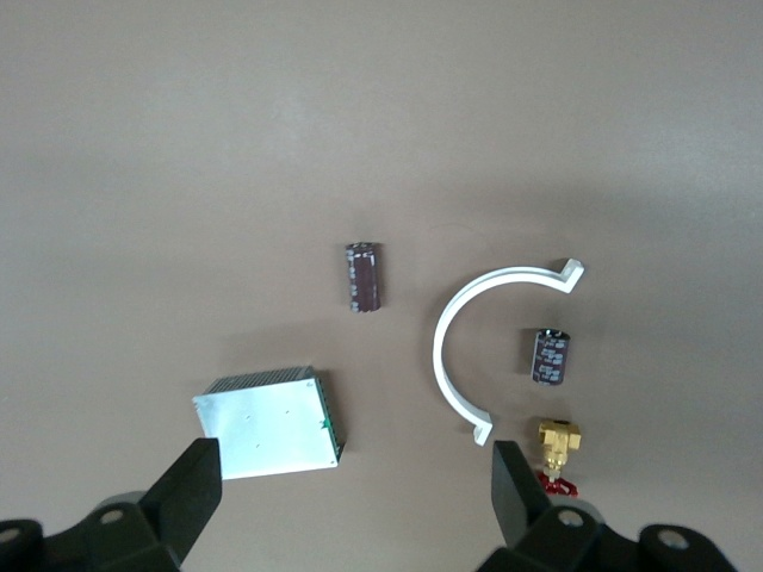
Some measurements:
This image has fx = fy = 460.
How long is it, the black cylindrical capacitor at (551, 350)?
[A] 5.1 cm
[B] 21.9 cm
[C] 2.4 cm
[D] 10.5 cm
A
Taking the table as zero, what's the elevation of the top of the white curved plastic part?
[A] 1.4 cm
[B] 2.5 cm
B
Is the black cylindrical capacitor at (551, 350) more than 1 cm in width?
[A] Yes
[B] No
A
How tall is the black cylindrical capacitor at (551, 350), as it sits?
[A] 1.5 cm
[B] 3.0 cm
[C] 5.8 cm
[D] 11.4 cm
B
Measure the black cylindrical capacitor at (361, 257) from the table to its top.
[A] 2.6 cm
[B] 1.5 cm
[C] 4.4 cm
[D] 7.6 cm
A
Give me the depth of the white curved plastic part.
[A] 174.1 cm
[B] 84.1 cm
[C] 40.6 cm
C
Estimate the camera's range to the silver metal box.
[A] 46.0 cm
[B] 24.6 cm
A
